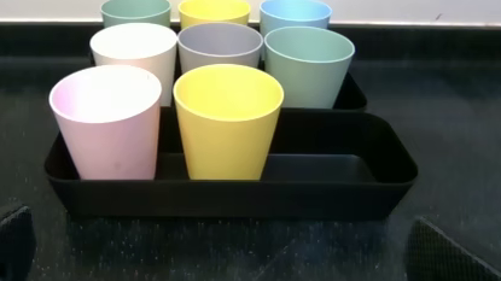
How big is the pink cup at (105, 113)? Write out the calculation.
Real size: about 8.0 cm
Endpoints: (105, 66), (105, 179)
Size in pixels = 179 - 66 = 113 px
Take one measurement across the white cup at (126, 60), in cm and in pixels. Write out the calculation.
Real size: about 6.6 cm
Endpoints: (92, 57), (174, 66)
Size in pixels = sqrt((174 - 92)^2 + (66 - 57)^2) = 82 px
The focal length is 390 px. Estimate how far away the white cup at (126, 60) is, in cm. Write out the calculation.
Depth = focal length * real size / size in pixels = 390 * 6.6 / 82 = 31.4 cm
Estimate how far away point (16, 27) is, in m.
0.472
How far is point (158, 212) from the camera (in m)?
0.276
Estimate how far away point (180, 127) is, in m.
0.265
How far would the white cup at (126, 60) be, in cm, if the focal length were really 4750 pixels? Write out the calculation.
Depth = focal length * real size / size in pixels = 4750 * 6.6 / 82 = 382.3 cm
